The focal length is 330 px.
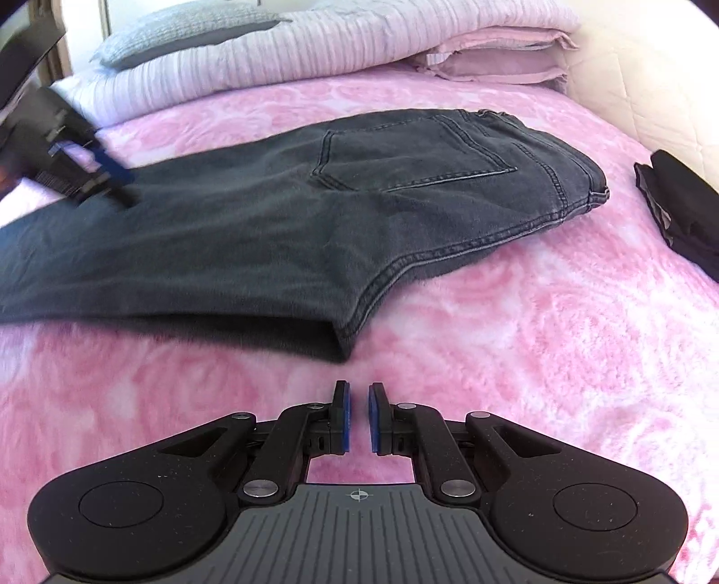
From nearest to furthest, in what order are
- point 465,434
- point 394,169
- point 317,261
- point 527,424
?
point 465,434, point 527,424, point 317,261, point 394,169

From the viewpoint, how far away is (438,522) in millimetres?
46

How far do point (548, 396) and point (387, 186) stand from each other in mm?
167

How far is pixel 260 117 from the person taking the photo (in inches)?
14.78

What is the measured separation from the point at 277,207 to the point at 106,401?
16.3 cm

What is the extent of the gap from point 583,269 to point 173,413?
0.944 ft

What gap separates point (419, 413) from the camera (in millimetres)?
90

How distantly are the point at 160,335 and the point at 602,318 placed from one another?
281 millimetres

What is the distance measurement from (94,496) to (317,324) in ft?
0.445

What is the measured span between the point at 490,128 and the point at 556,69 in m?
0.664

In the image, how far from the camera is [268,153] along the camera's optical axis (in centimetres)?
27.7

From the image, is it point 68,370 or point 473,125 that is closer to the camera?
point 68,370

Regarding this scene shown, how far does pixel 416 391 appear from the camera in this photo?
0.493ft

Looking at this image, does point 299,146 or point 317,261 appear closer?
point 317,261

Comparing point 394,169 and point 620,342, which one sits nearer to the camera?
point 620,342

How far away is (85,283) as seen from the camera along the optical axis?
180mm

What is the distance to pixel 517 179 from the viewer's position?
0.209 metres

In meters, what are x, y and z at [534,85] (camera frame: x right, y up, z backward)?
(0.455, 0.546, -0.578)

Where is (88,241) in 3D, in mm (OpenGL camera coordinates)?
(-218, 57, -211)

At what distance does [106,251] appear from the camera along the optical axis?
20.2 centimetres

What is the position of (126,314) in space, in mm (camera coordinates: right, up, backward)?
(-127, -3, -159)

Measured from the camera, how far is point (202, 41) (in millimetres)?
417

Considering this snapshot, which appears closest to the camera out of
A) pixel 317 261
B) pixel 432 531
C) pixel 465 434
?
pixel 432 531
